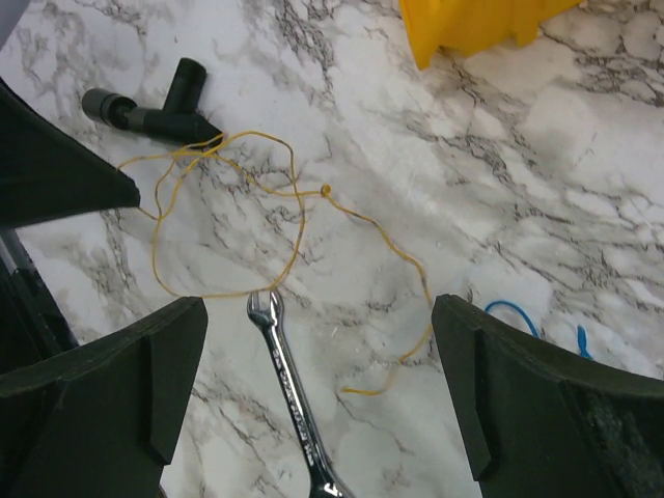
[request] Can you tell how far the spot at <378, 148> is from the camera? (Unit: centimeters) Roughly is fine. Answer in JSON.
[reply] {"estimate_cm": 25}
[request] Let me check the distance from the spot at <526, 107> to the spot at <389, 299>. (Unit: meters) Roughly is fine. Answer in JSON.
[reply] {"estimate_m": 0.13}
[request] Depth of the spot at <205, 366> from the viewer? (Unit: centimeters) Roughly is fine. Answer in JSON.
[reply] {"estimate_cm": 28}
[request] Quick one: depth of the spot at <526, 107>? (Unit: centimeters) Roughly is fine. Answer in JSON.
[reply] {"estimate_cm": 22}
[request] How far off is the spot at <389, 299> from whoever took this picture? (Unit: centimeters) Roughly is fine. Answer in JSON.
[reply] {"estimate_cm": 23}
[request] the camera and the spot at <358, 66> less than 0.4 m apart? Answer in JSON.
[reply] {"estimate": true}
